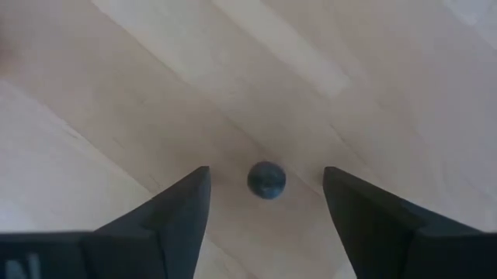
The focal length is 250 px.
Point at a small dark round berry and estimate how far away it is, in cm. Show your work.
Position in the image: (265, 182)
Edge pixels: (249, 174), (284, 186)
Size in the image = sqrt((284 - 249)^2 + (186 - 174)^2) = 37 px
Actual size ≈ 1.6 cm
Distance = focal length * actual size / size in the image = 250 * 1.6 / 37 = 10.8 cm
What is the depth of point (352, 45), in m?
0.10
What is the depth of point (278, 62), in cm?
10.6
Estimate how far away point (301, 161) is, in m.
0.11
